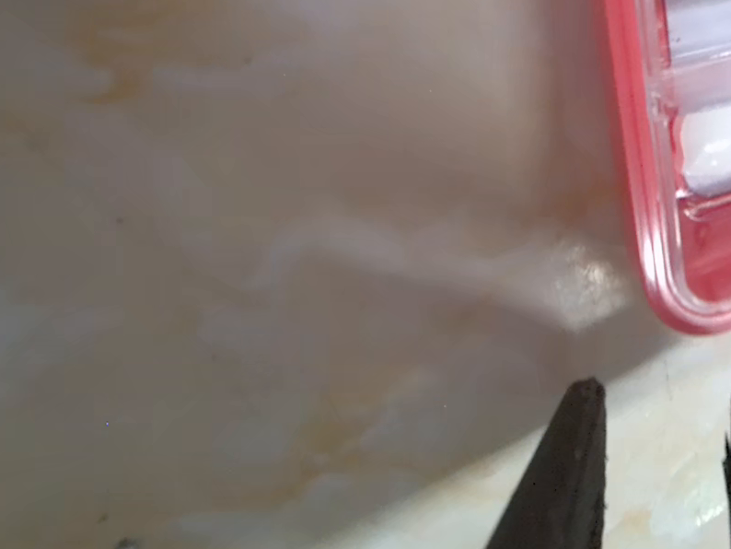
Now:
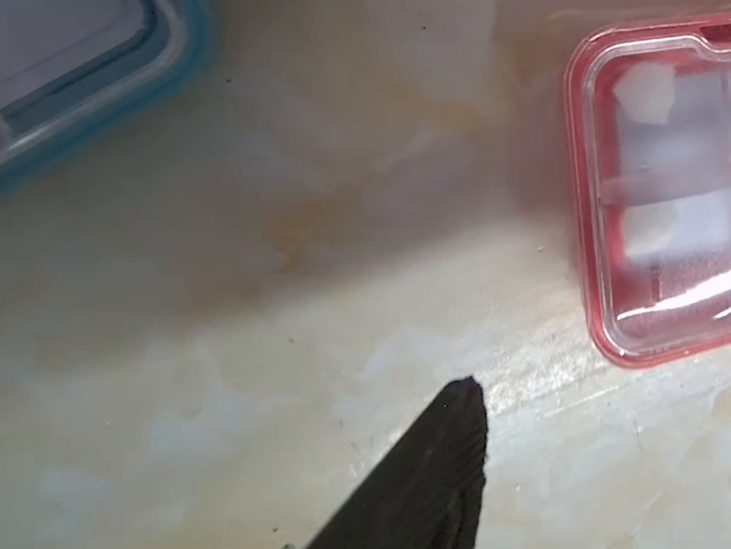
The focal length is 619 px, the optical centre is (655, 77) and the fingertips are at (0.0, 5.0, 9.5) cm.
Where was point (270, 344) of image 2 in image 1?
[83, 222]
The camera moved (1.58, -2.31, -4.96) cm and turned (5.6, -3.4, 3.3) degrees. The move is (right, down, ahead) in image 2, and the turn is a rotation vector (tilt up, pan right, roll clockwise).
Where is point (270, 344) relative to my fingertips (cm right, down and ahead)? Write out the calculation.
Match in image 1: (83, 222)
Lens distortion: small
Corrected for the turn = (83, 222) rotated by (-5.6, 3.4, -3.3) degrees = (143, 310)
Parallax in x = 143 − 270 = -127 px
Pixels from centre = 143 − 655 = -512 px
Depth = (focal length × move right − pixels from centre × move ahead) ÷ parallax = (619 × 1.58 − (-512) × (-4.96)) ÷ (-127) = (978.02 − 2539.52) ÷ (-127) = -1561.5 ÷ (-127) = 12.3 cm
Right of the camera ≈ -7.7 cm
Down from the camera ≈ 5.0 cm
From the fingertips = (right, down, depth) − fingertips = (-7.7, 5.0, 12.3) − (0.0, 5.0, 9.5) = (-7.7, 0.0, 2.8) cm
Is that point where the fingertips would close? no
